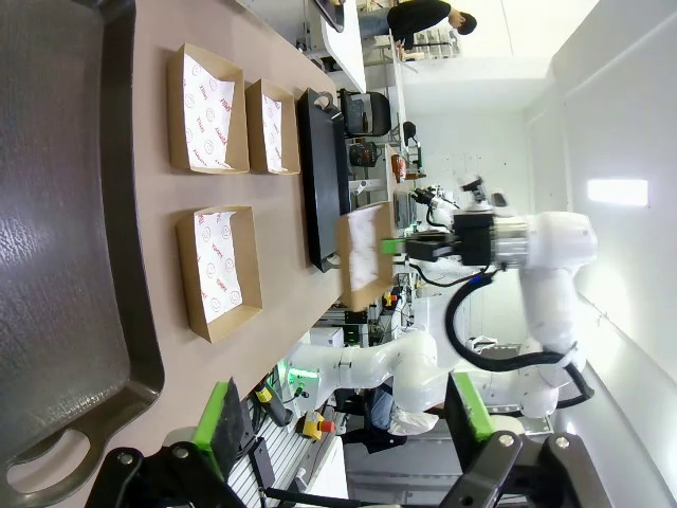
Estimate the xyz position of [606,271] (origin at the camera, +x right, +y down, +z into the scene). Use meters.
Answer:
(2.342, 0.104, 2.762)

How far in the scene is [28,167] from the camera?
0.681 feet

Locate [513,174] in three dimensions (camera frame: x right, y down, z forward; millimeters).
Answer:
(2102, -1020, 4176)

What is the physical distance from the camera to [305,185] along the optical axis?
764 millimetres

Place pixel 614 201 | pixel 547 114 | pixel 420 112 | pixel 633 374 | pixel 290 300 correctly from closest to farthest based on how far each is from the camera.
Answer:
pixel 290 300 → pixel 633 374 → pixel 614 201 → pixel 547 114 → pixel 420 112

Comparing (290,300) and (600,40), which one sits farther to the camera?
(600,40)

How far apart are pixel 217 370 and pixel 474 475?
421mm

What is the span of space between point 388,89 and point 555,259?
346.8 cm

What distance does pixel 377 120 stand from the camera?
3.02 metres

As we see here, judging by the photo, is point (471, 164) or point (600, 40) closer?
point (600, 40)

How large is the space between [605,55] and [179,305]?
354.2 cm

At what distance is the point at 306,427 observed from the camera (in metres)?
1.07

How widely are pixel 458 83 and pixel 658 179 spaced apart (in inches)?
95.79

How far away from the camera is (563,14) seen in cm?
309.3

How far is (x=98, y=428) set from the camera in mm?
248

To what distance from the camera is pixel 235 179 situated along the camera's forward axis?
50.9 centimetres

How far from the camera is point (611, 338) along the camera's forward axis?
8.707 ft

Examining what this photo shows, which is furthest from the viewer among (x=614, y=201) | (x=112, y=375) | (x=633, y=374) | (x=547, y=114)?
(x=547, y=114)

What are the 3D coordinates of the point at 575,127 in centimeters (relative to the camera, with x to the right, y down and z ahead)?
(235.6, -130.3, 311.8)

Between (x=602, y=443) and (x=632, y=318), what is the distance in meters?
1.21

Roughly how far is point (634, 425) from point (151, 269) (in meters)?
3.29

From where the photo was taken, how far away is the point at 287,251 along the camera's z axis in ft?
2.21

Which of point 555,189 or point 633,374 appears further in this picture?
point 555,189
